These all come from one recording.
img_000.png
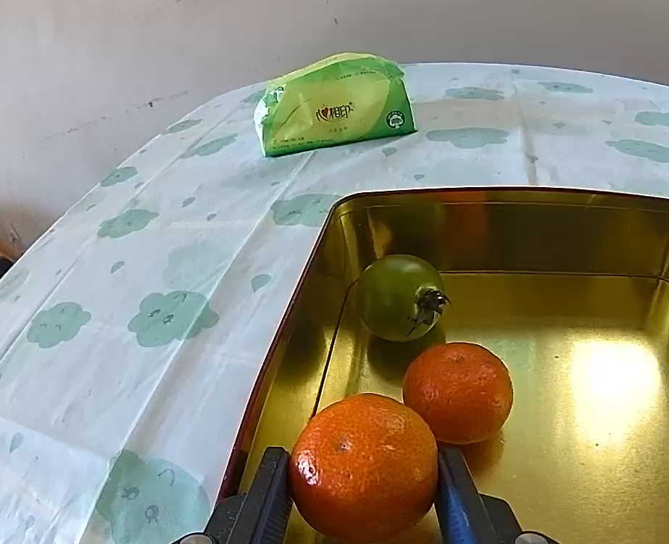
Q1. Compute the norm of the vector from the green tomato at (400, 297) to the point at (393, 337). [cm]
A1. Close to 1.7 centimetres.

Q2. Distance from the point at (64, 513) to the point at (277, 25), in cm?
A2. roughly 89.2 centimetres

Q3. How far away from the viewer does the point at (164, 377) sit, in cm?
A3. I'd estimate 20.5 centimetres.

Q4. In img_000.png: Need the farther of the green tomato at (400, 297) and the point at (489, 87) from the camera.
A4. It would be the point at (489, 87).

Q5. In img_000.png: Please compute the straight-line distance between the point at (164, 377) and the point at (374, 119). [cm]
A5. Straight line: 26.6 centimetres.

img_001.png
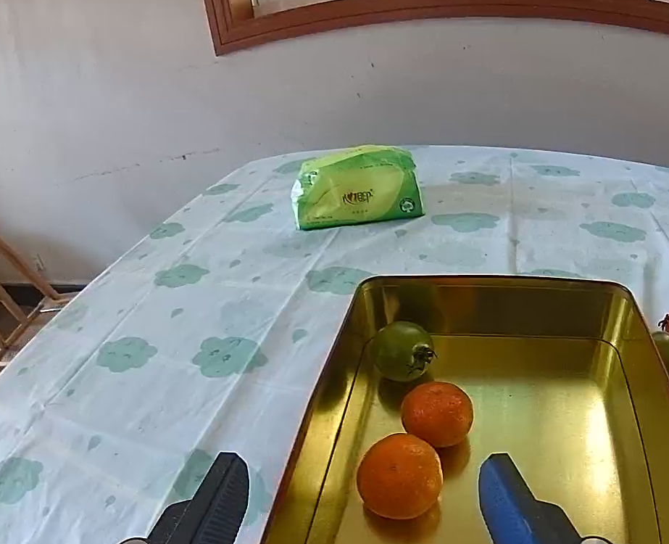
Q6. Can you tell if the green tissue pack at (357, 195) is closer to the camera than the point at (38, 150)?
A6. yes

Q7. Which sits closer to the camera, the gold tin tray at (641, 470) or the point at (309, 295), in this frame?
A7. That's the gold tin tray at (641, 470).

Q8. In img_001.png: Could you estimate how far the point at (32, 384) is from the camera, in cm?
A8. About 34.2 centimetres.

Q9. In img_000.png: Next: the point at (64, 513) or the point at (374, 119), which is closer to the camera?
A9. The point at (64, 513), I think.

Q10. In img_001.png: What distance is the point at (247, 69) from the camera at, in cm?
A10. Depth: 96.2 centimetres.

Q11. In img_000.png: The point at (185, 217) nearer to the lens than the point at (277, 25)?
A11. yes

